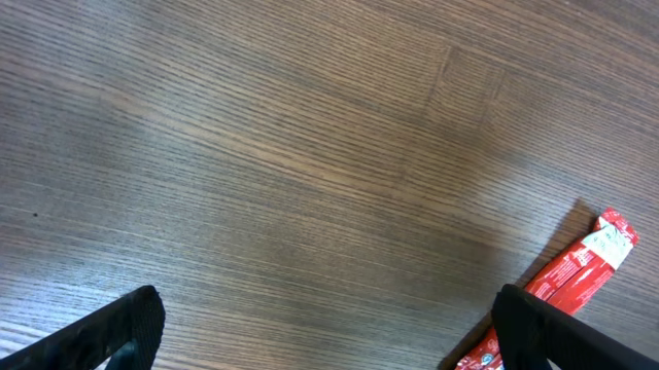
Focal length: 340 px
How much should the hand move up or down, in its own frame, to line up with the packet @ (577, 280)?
Down: 7.9 centimeters.

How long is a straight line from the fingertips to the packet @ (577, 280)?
20.4 centimeters.

